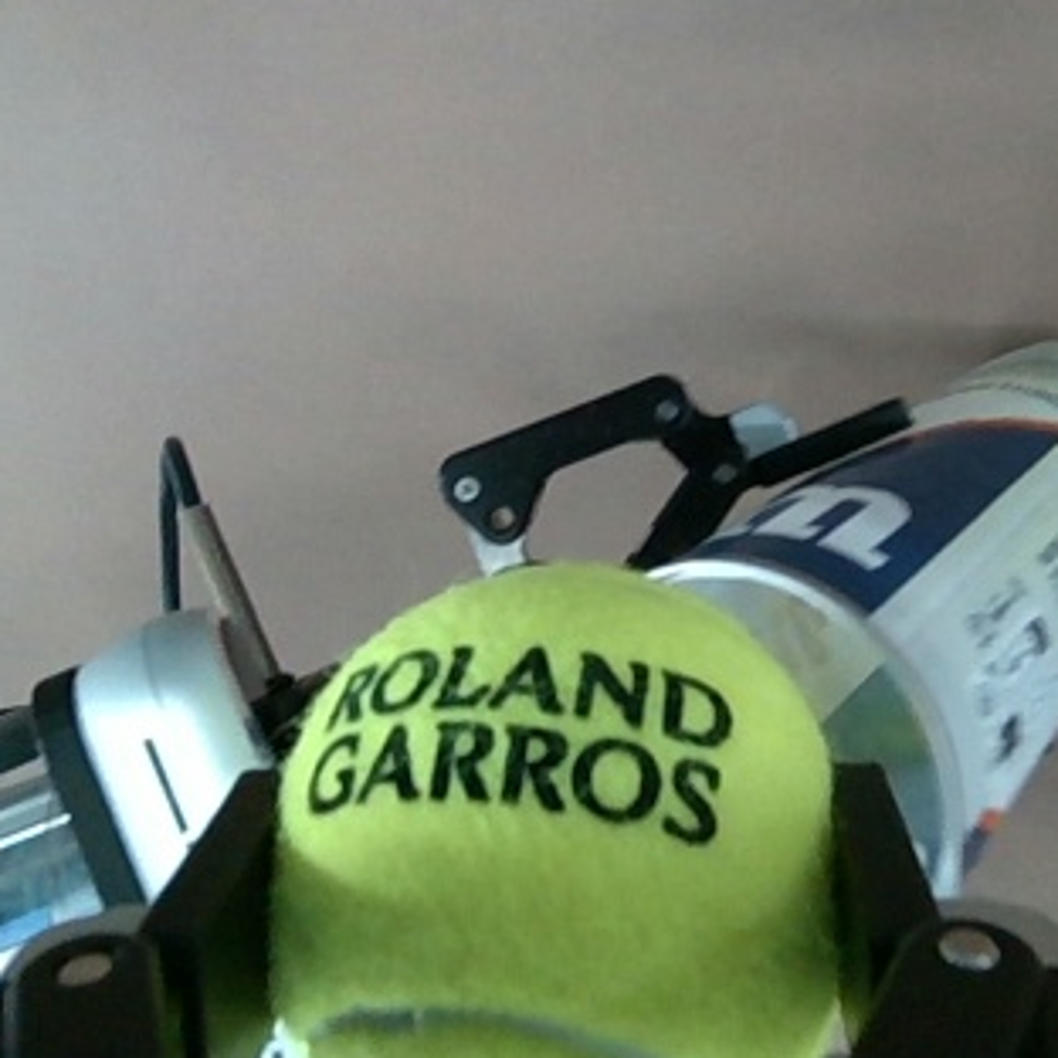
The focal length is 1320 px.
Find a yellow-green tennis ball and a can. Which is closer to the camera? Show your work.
Yellow-green tennis ball: at (554, 879), depth ~ 12.0 cm
Can: at (947, 581), depth ~ 21.2 cm
Depths: 12.0 < 21.2
Answer: yellow-green tennis ball
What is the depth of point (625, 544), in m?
0.495
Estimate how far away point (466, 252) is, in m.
0.502
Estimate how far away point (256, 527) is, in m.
0.642
